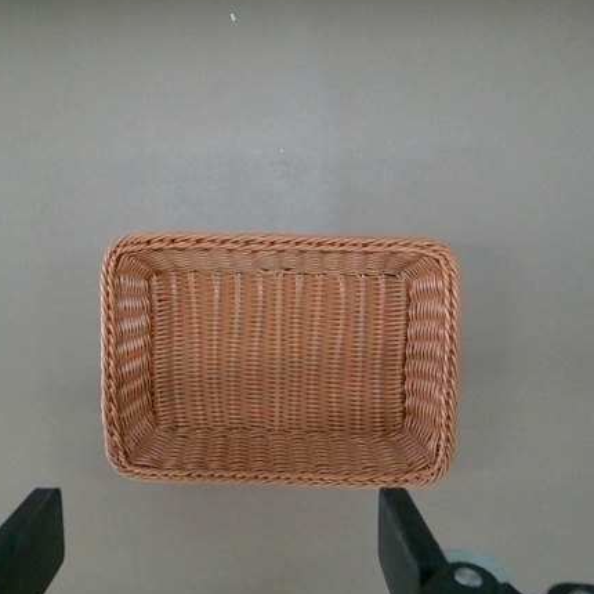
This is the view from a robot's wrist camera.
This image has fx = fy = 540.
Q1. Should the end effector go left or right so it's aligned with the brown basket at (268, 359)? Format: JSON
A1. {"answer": "right"}

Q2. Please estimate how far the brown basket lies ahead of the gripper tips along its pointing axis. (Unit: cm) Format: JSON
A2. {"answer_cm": 40.4}

